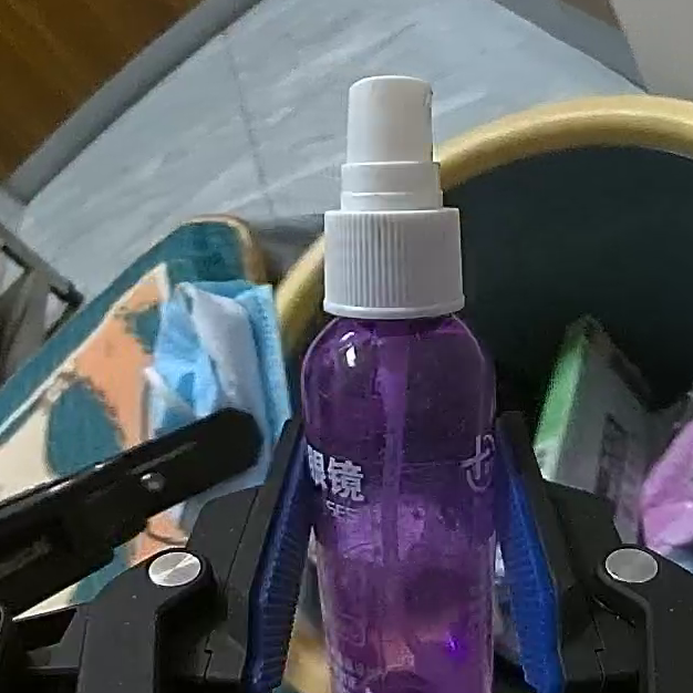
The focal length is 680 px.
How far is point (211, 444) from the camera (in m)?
0.18
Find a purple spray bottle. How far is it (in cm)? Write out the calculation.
Pixel: (395, 382)
Opposite edges: (305, 427), (493, 415)
Size in pixels = sqrt((493 - 305)**2 + (427 - 415)**2) = 188 px
Actual size ~ 2.9 cm
Depth = focal length * actual size / size in pixels = 680 * 2.9 / 188 = 10.5 cm
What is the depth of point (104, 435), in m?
0.38
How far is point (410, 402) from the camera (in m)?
0.10
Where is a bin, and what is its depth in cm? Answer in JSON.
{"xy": [660, 217], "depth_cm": 28.9}
